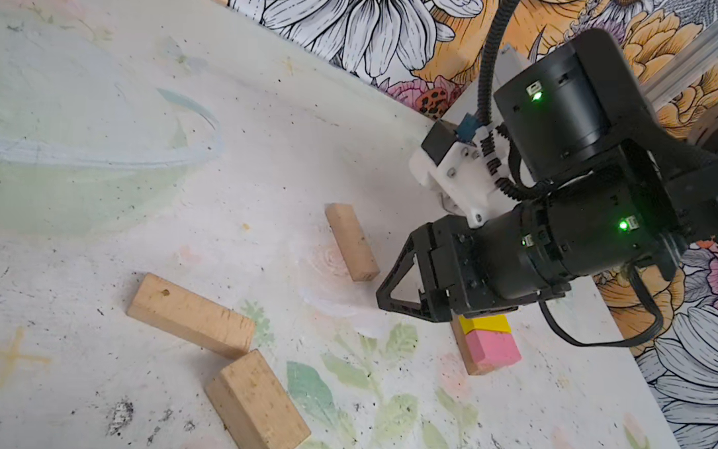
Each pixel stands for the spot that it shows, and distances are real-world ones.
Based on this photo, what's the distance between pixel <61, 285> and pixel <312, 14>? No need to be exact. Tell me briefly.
Just about 48 centimetres.
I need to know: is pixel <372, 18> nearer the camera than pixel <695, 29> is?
yes
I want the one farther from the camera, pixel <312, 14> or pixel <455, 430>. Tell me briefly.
Pixel <312, 14> sits farther back.
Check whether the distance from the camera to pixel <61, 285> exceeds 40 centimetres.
no
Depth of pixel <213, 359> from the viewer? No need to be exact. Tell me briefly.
Roughly 29 centimetres from the viewpoint.
